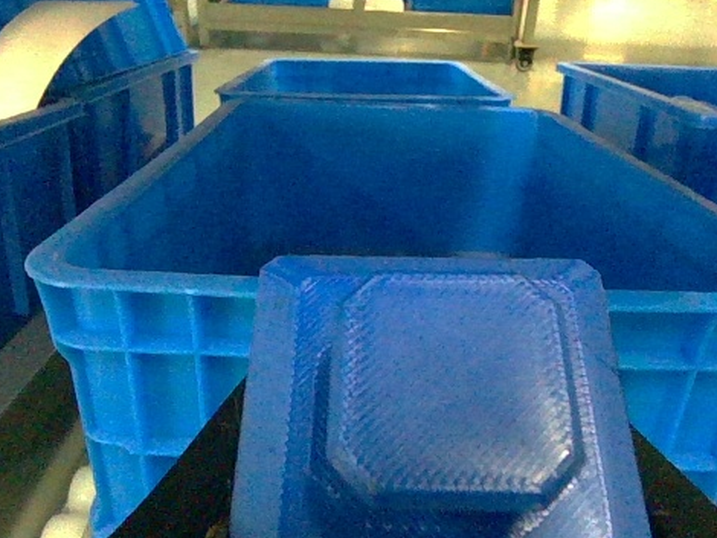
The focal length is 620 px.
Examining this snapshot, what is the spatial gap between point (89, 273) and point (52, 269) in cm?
1.4

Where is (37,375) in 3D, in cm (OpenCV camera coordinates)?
(-21.6, 7.2, 41.9)

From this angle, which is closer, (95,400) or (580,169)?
(95,400)

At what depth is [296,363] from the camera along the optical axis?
6.8 cm

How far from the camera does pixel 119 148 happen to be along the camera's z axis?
729 millimetres

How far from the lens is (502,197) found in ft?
2.073

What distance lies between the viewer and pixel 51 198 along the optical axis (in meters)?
0.553

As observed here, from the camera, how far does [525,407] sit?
0.213 ft

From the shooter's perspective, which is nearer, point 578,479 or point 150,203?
point 578,479

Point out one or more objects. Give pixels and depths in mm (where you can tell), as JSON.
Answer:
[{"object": "large blue crate", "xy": [168, 270]}, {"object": "curved white sheet", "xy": [31, 54], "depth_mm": 542}]

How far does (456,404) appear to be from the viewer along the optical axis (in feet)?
0.211

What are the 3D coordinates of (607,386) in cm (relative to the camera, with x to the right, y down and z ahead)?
(2.8, 1.3, 6.8)

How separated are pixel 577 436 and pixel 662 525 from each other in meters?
0.012

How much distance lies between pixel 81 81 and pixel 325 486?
68.1 cm

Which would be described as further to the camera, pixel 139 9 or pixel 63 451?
pixel 139 9

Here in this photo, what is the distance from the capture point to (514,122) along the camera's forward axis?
0.604m

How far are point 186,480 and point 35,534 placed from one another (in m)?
0.343

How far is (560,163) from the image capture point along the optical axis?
0.540 m
